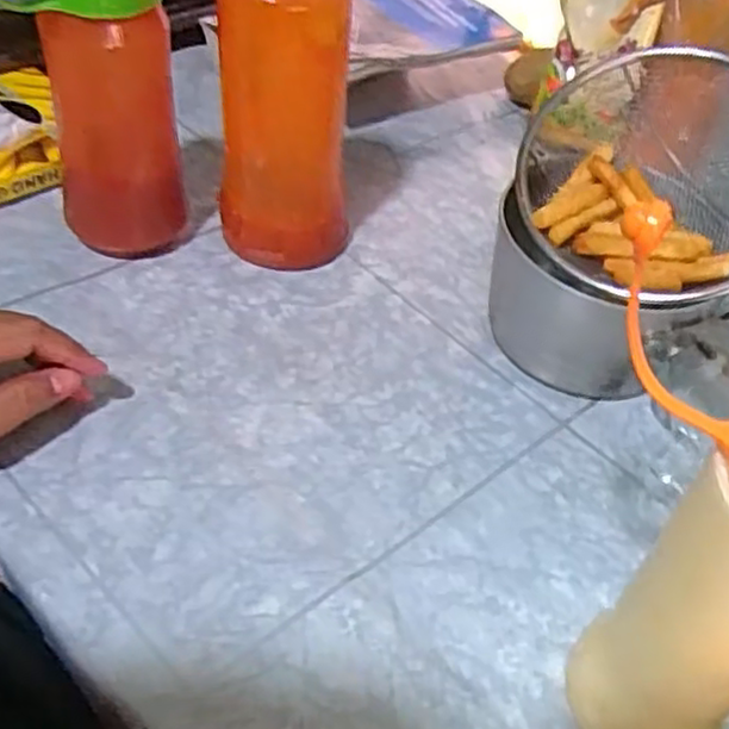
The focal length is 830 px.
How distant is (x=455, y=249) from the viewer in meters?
0.613

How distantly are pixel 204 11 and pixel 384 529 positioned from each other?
1.673ft

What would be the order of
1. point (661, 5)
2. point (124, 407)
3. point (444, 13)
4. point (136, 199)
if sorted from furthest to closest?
point (444, 13) > point (661, 5) > point (136, 199) > point (124, 407)

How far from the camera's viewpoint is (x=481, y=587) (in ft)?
1.387

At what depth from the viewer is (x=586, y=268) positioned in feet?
1.643

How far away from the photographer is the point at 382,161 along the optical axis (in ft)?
2.242

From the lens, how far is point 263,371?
51.5 cm

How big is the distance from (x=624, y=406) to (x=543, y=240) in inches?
4.70

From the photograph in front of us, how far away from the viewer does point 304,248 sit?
56.4cm

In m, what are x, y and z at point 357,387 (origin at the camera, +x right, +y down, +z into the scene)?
(-0.003, 0.015, 0.511)

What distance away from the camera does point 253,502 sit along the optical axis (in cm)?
44.5

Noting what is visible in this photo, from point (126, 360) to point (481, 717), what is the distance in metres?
0.288

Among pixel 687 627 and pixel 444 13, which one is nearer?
pixel 687 627

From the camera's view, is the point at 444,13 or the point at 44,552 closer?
the point at 44,552

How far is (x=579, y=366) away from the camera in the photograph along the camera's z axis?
49.5cm

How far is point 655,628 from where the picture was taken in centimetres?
31.4

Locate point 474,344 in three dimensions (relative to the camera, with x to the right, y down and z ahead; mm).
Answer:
(74, -13, 547)

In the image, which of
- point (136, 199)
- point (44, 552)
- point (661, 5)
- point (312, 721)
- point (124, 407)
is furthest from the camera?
point (661, 5)

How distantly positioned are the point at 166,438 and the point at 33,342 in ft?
0.285

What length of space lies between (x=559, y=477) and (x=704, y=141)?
1.124 ft

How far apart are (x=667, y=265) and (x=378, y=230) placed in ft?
0.747

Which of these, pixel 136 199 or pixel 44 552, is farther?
pixel 136 199

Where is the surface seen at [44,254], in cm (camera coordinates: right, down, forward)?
(-20.8, -7.1, 56.7)
